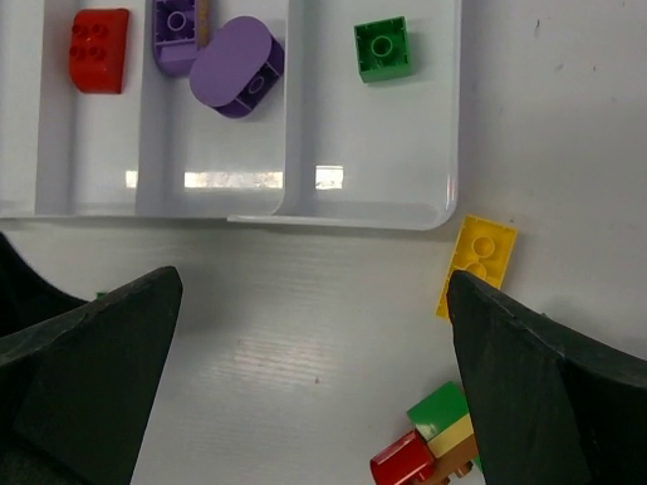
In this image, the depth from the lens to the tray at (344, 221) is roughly 0.301 metres.
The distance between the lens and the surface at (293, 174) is 0.318 metres.
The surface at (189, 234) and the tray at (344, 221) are 0.121 metres apart.
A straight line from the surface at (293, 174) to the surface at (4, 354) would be 0.245 metres long.
